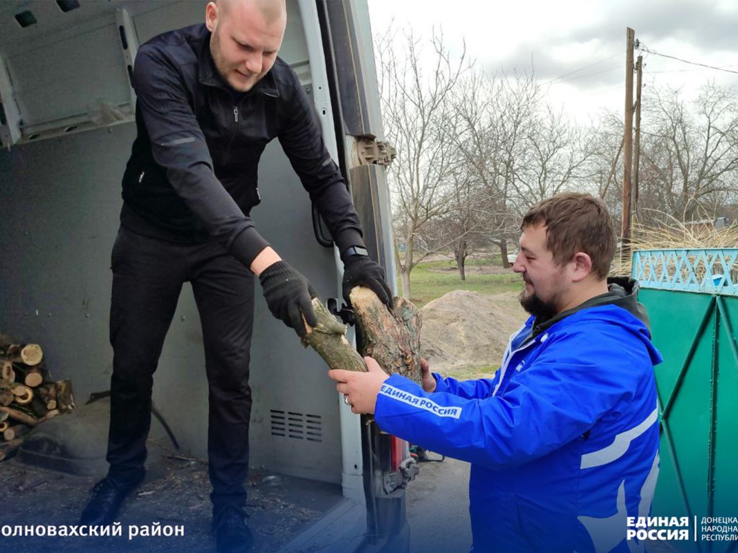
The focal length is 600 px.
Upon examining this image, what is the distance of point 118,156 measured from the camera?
3069mm

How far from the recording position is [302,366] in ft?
8.52

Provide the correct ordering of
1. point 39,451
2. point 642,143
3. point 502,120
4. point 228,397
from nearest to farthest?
point 228,397, point 39,451, point 502,120, point 642,143

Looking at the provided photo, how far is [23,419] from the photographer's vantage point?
3.16m

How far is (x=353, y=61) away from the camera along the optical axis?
229cm

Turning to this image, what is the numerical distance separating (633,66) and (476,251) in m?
6.39

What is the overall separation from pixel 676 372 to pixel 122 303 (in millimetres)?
3177

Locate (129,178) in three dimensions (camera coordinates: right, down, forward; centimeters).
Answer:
(-90, -37, 226)

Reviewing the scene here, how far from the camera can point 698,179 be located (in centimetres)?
2199

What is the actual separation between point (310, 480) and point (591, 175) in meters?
17.9

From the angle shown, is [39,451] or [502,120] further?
[502,120]

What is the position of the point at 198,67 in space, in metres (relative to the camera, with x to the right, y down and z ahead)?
(-0.56, -0.69, 1.98)

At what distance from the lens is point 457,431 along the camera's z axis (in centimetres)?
133

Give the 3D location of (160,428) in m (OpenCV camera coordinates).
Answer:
(-1.05, 0.77, 3.00)

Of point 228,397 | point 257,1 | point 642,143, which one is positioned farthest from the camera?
point 642,143

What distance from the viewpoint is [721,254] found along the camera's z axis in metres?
3.20

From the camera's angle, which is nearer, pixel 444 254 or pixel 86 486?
pixel 86 486

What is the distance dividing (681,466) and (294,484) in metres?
2.49

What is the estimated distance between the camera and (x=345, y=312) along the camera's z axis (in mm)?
2265

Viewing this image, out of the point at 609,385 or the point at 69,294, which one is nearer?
the point at 609,385

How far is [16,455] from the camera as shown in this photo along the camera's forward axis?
2.85m

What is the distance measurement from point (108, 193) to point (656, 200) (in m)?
21.9

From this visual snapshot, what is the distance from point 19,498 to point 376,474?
1.48 metres
